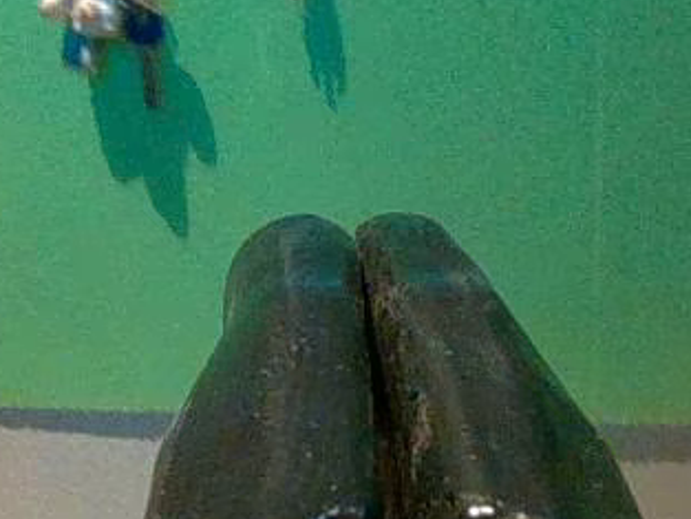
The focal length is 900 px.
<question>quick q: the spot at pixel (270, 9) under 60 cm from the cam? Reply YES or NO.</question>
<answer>YES</answer>
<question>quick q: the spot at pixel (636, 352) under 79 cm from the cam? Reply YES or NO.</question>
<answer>YES</answer>
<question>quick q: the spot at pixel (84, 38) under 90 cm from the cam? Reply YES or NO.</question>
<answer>YES</answer>
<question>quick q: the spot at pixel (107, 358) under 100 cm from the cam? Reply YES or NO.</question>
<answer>YES</answer>
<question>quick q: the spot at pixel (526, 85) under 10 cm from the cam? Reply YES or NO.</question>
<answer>NO</answer>
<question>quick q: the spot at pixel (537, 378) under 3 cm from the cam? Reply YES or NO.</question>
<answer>NO</answer>
